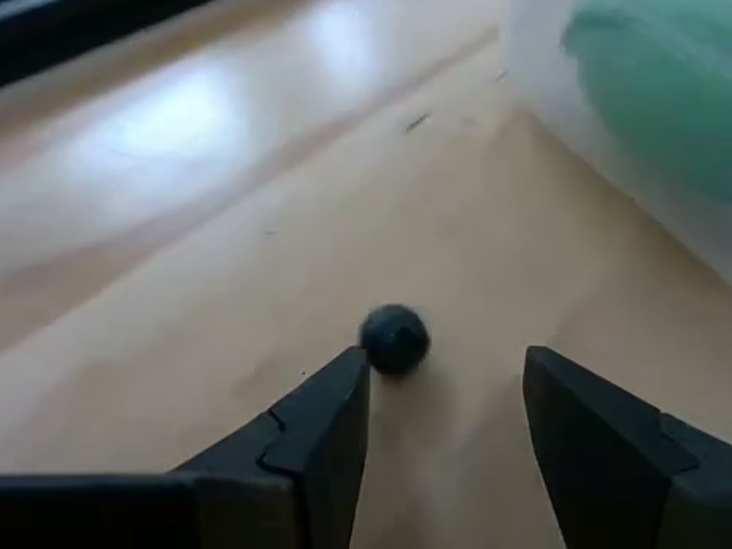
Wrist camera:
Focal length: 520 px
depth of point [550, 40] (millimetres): 196
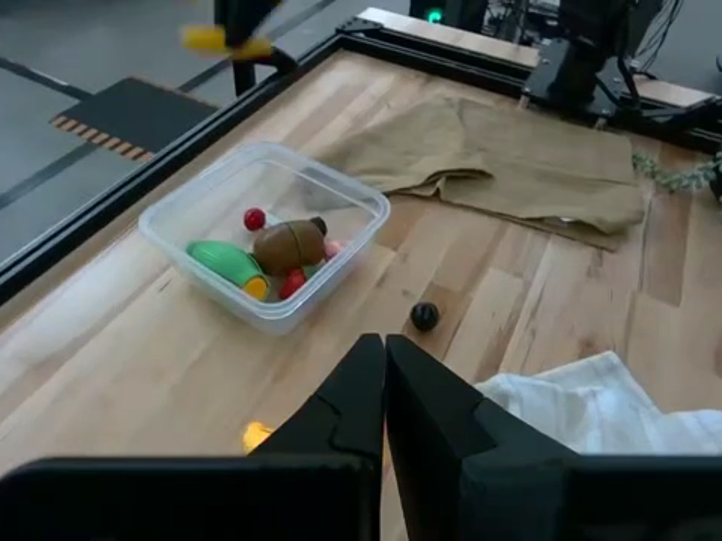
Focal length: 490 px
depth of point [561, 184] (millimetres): 583
